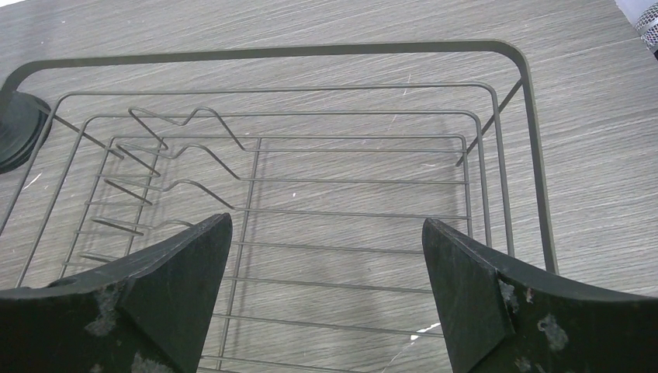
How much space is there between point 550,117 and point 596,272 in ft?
0.475

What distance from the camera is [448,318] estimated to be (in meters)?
0.119

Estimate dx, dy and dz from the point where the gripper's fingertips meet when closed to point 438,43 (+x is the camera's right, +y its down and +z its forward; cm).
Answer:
(7.7, -11.6, 8.1)

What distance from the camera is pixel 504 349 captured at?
80mm

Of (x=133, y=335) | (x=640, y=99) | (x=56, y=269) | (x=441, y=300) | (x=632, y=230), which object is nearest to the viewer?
(x=133, y=335)

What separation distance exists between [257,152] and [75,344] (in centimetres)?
29.3

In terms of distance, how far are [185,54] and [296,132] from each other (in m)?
0.129

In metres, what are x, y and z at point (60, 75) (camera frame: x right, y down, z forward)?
(-0.357, -0.148, 0.439)

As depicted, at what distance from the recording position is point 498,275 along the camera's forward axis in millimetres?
84

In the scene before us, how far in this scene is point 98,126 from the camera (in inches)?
15.65

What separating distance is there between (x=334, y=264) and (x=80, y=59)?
0.279m

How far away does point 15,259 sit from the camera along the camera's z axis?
34.6cm

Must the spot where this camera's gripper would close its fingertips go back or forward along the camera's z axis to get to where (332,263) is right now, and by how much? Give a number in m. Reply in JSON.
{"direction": "forward", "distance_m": 0.149}

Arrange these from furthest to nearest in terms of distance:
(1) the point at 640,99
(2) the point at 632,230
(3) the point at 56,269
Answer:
1. (3) the point at 56,269
2. (1) the point at 640,99
3. (2) the point at 632,230

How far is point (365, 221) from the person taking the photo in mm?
308

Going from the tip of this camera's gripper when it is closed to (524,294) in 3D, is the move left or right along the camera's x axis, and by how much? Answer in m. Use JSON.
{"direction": "right", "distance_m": 0.045}

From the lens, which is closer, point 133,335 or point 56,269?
point 133,335

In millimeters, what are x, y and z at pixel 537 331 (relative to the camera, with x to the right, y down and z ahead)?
(42, 29, 68)

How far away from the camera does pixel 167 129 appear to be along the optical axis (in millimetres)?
380

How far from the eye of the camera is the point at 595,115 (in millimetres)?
313

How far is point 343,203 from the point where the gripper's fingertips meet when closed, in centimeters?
16.9

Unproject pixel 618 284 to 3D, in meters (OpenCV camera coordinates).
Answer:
(0.225, 0.075, 0.260)

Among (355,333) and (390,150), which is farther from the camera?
(390,150)

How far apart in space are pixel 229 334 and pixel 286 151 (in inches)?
7.03

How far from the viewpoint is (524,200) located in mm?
293

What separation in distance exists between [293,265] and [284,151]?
117mm

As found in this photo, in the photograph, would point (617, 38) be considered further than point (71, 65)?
Yes
